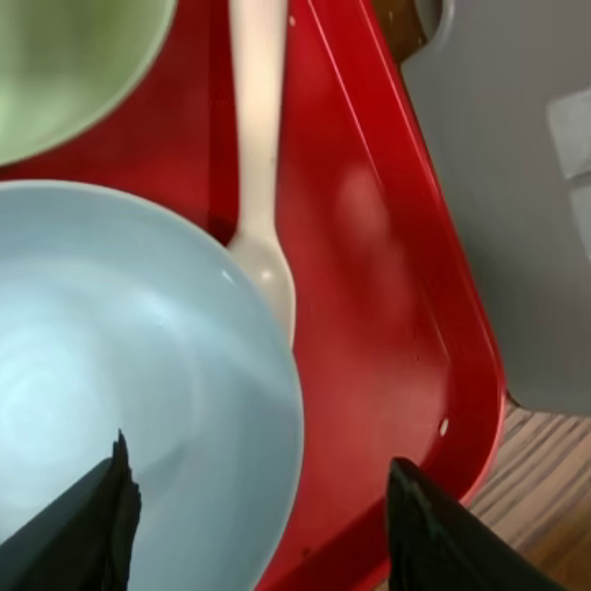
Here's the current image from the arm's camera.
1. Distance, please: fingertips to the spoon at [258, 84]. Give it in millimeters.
About 132 millimeters.
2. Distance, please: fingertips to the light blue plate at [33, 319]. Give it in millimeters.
About 94 millimeters.
